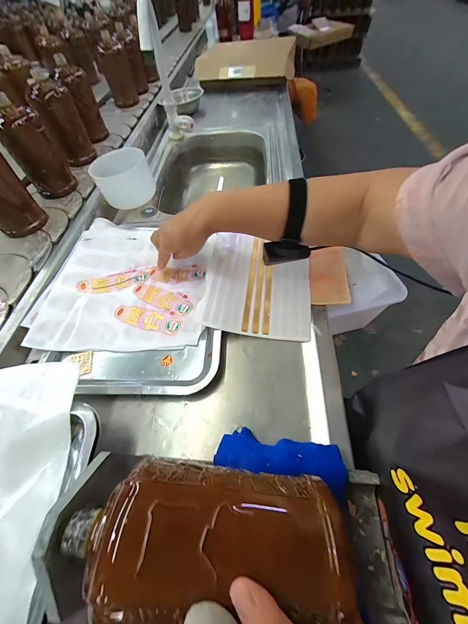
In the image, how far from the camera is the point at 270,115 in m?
0.907

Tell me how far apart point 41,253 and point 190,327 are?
342 millimetres

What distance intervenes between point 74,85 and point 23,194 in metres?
0.393

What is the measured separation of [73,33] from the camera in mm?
994

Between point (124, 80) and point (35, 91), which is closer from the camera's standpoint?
point (35, 91)

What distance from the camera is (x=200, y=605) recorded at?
5.01 inches

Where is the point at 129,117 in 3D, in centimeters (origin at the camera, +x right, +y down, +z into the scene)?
(-35.3, -65.7, 82.4)

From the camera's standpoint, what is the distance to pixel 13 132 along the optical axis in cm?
47.1

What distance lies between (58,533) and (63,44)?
1.554 meters

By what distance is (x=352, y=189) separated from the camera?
0.280 m

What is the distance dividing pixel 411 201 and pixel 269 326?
0.218 m

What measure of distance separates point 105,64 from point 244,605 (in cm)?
129.6

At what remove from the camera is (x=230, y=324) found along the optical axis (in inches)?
14.12

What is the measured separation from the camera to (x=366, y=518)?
0.749 ft

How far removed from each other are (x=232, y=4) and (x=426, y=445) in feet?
8.616

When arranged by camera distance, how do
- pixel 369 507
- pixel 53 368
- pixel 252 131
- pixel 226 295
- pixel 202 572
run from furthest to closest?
pixel 252 131, pixel 226 295, pixel 53 368, pixel 369 507, pixel 202 572

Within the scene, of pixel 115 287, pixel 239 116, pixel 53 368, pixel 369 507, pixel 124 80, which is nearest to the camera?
pixel 369 507

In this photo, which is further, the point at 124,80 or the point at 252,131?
the point at 124,80

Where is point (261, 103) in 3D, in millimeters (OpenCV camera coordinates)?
(103, -773, 903)

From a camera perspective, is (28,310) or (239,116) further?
(239,116)

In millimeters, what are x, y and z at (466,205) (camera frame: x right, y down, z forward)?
(175, -80, 183)

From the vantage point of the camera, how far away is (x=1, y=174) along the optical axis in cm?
43.9

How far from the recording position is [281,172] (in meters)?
0.657
